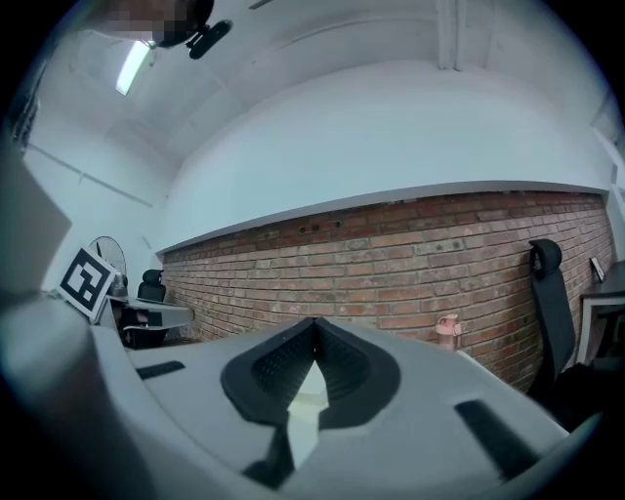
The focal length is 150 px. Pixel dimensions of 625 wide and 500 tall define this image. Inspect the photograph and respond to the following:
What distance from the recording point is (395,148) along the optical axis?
0.552 meters

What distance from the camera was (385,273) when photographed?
0.585m

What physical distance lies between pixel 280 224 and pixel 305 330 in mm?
816

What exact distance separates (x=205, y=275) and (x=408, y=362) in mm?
1373

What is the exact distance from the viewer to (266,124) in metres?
1.043

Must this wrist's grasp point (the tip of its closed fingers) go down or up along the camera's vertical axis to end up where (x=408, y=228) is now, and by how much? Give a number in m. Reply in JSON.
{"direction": "up", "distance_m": 0.132}

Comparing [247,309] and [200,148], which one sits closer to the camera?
[247,309]

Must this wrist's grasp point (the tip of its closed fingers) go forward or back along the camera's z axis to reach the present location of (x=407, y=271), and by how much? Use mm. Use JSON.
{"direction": "forward", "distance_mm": 445}

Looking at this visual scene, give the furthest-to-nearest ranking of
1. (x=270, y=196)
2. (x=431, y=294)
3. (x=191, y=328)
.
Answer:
(x=191, y=328)
(x=270, y=196)
(x=431, y=294)

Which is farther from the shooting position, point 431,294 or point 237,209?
point 237,209

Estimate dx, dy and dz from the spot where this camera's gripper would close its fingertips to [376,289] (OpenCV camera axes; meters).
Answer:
(0.268, 0.133, 0.475)

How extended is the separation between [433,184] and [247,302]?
1.102m

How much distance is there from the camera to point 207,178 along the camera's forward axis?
1.198 meters

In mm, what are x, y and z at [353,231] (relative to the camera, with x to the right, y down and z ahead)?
(182, -66, 686)

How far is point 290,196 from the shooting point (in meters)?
0.700

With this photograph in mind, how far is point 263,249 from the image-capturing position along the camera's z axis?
0.863 metres

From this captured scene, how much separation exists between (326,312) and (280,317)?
25.1 cm

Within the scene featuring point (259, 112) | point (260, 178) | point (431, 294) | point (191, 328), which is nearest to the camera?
point (431, 294)

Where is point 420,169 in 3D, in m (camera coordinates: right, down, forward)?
(0.438, -0.316, 0.492)

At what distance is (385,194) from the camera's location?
0.560 meters

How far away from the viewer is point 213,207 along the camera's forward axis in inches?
38.56

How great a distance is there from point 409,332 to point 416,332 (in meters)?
0.029

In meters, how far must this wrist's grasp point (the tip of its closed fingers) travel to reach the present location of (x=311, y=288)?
0.604

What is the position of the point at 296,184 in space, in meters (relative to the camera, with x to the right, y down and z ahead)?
(-0.093, -0.311, 0.706)

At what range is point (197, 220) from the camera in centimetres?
104.5

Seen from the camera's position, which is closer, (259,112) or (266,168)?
(266,168)

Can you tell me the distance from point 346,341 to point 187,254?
5.831ft
